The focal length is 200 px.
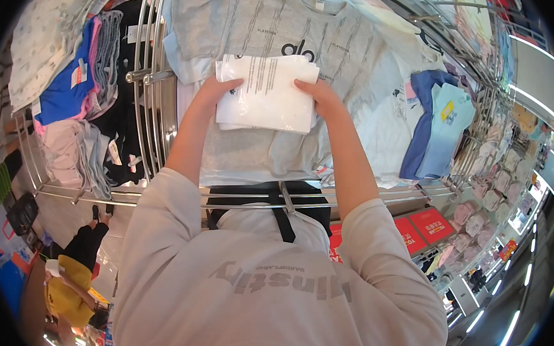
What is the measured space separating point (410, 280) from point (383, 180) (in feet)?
2.106

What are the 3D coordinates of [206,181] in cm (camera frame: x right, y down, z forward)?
(-23.4, 2.7, 62.6)

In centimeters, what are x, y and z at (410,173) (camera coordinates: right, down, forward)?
(60.0, 0.4, 72.9)

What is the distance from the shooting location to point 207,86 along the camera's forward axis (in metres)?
0.384

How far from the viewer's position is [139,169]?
0.447 meters

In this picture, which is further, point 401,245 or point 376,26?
point 376,26

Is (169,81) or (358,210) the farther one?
(169,81)

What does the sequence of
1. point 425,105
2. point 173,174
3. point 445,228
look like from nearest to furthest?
point 173,174, point 425,105, point 445,228

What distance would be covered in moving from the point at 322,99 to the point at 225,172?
37.5 cm

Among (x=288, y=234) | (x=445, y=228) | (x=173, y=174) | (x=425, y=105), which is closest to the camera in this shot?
(x=173, y=174)

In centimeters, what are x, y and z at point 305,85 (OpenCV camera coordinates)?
(6.6, -20.0, 41.5)

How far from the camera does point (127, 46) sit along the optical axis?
297mm

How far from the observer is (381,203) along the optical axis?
13.69 inches

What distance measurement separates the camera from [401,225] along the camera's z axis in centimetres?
183.8

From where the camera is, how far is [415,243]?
1.634 meters

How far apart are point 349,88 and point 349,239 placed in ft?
1.313

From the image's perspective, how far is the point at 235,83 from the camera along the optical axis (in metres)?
0.413

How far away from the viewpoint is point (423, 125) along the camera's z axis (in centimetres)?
62.1

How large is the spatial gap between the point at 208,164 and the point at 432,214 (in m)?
2.852

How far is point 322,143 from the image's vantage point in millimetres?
582

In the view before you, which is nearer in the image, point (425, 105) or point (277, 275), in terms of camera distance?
point (277, 275)

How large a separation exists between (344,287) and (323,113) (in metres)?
0.372

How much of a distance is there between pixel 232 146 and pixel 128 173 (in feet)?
1.065
